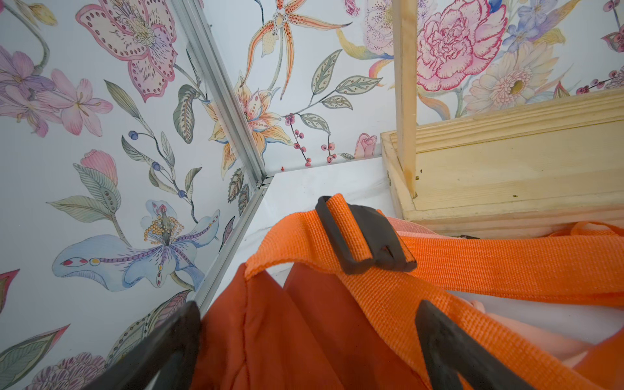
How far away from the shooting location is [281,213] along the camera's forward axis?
38.7 cm

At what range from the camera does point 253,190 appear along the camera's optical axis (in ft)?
1.857

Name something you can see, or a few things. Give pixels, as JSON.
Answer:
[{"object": "orange bag", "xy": [270, 337]}]

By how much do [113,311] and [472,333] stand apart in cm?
34.9

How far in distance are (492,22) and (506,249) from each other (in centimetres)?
40.2

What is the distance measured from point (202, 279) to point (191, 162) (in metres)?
0.193

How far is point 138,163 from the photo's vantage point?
0.302m

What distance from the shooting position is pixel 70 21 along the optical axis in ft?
0.799

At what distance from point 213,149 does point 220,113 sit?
0.083 metres

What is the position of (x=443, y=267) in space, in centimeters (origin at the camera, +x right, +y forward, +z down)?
(10.1, 16.5, 5.4)

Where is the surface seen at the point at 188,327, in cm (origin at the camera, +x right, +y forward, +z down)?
(-4.8, 8.6, 5.1)

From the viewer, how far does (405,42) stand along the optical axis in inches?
8.96

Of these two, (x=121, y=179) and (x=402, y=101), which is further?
(x=121, y=179)

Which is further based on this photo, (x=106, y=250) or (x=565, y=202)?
(x=106, y=250)

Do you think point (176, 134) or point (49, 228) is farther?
point (176, 134)

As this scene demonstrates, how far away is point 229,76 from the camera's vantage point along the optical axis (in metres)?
0.465

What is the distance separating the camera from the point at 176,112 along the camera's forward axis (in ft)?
1.205

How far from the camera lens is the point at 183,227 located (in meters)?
0.360
